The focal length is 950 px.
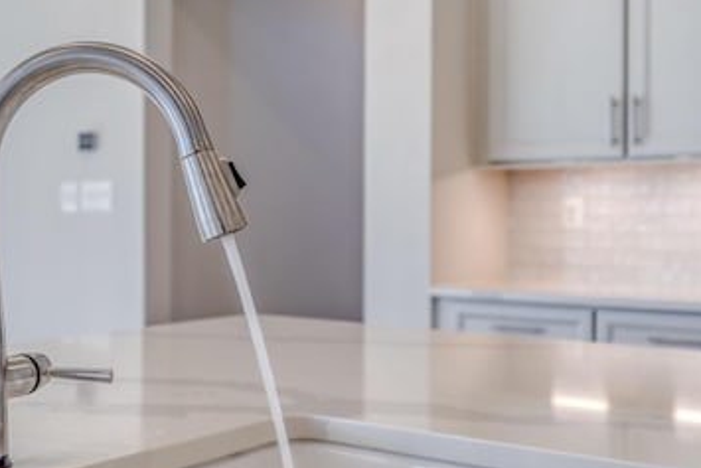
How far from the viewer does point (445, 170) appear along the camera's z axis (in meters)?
3.38

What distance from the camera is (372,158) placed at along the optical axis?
3461mm

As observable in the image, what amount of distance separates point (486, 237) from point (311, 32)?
191cm

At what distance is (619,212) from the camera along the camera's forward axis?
3.55m

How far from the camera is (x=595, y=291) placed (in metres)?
3.34

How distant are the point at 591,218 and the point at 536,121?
472 mm

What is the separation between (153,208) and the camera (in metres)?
4.02

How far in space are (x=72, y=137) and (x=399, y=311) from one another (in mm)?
1826

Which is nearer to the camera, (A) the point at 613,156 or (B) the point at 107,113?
(A) the point at 613,156

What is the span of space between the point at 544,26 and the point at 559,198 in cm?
68

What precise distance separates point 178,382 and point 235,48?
343 centimetres

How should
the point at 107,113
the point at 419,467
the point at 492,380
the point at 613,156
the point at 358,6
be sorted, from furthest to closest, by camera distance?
the point at 358,6
the point at 107,113
the point at 613,156
the point at 492,380
the point at 419,467

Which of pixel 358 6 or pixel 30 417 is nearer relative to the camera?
pixel 30 417

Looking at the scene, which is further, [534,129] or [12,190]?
[12,190]

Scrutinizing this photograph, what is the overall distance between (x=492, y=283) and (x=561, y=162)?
51 cm

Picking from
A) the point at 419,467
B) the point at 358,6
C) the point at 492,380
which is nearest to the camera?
the point at 419,467

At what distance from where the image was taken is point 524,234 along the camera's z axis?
3754mm

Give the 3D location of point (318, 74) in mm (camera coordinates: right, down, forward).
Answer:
(-170, -858, 5097)

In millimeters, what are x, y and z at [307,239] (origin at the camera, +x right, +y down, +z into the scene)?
(-227, 31, 4926)

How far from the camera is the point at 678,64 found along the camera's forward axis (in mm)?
3098

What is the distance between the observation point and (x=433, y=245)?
3329 mm

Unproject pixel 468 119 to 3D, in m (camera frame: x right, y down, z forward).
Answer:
(0.44, -0.42, 3.54)

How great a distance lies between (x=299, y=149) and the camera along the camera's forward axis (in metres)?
4.90
